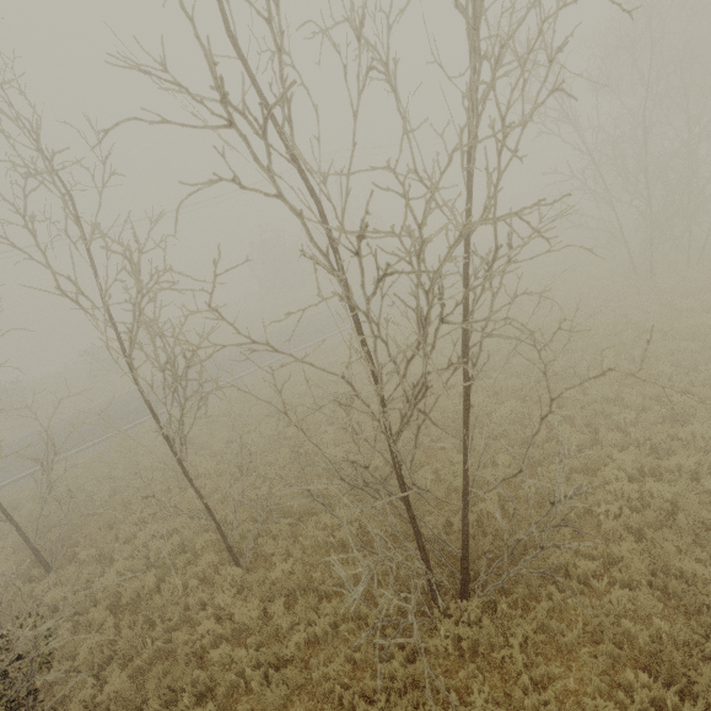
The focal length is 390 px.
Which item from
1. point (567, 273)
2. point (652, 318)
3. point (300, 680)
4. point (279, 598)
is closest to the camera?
point (300, 680)

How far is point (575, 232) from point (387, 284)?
15.6 metres

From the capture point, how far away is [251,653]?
7.28 meters

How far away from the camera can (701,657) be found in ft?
18.9

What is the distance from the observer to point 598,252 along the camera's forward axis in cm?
2442

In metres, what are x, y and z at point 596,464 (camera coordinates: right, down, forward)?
(5.60, 2.54, 9.34)

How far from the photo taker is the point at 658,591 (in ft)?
21.3

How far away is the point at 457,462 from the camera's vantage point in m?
10.7

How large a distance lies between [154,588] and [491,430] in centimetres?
984

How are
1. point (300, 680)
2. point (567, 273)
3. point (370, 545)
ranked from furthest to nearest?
1. point (567, 273)
2. point (370, 545)
3. point (300, 680)

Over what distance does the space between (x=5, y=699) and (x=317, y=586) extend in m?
5.01

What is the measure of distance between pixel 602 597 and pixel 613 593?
1.66ft

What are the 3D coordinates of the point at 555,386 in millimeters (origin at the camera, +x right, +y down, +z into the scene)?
(6155, 941, 12308)

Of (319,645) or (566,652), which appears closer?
(566,652)

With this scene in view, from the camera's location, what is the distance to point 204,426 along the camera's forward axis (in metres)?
17.0

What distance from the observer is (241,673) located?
23.5 ft

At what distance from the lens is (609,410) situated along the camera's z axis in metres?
10.5

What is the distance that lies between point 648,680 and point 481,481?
14.7ft

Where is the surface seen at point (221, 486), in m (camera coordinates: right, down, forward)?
(-4.26, 4.16, 12.35)

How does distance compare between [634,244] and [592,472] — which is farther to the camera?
[634,244]

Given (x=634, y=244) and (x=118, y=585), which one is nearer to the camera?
(x=118, y=585)

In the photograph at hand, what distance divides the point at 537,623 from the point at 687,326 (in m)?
12.0

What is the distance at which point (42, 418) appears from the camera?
1021 inches
